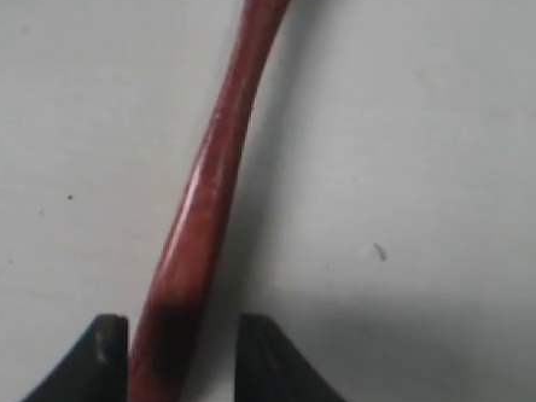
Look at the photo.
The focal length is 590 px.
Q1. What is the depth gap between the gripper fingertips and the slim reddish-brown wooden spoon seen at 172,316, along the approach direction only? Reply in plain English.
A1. Depth-wise, along the approach, the slim reddish-brown wooden spoon seen at 172,316 lies in front of the fingers by 0.7 inches.

